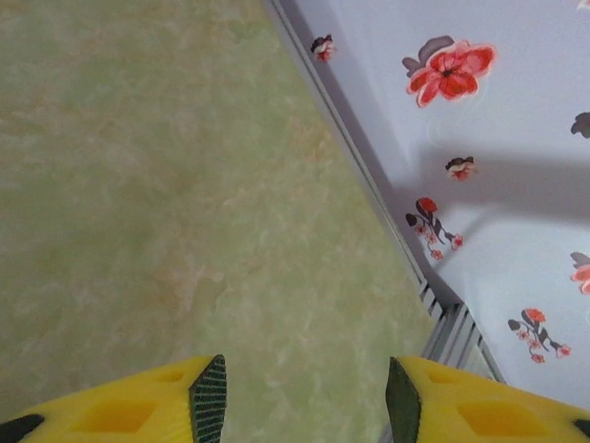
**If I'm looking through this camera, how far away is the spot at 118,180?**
0.351 m, roughly.

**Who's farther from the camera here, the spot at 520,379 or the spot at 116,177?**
the spot at 520,379

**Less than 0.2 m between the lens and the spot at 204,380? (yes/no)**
Yes.

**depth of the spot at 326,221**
About 0.519 m.

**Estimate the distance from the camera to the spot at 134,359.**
Close to 0.329 m.

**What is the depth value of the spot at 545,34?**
It's 0.462 m away.

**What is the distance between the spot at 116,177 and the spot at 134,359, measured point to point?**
Around 0.150 m.

